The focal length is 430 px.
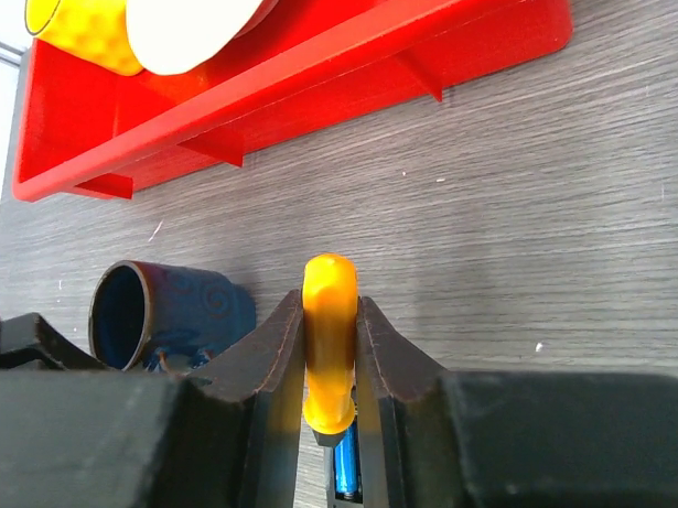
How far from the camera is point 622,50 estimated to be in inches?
6.94

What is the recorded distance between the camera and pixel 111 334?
0.834ft

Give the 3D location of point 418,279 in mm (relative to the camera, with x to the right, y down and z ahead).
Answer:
(40, 13, 217)

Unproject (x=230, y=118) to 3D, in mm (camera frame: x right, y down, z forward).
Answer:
(-54, -67, 213)

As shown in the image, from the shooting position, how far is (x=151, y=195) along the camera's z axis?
0.38 m

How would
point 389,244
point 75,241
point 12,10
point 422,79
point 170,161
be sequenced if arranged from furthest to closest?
point 12,10 > point 75,241 > point 170,161 > point 389,244 > point 422,79

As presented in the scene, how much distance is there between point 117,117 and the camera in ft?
1.39

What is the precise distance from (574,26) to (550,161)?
61mm

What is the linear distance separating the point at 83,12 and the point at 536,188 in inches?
14.32

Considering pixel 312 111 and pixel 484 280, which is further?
pixel 312 111

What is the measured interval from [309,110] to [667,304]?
0.18 metres

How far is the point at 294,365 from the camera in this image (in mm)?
88

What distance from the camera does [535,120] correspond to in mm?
193

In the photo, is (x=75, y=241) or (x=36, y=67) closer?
(x=36, y=67)

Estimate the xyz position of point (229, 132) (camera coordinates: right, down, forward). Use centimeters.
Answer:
(-6.4, -7.2, 25.3)

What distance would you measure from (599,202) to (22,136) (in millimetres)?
429

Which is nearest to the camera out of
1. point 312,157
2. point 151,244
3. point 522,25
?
point 522,25

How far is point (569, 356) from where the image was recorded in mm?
173

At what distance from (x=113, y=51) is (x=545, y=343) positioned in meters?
0.41

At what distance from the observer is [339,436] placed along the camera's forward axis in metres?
0.16

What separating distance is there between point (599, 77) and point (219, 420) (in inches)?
8.03

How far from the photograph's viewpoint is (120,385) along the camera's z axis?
1.32 inches

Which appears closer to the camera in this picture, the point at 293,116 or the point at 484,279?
the point at 484,279
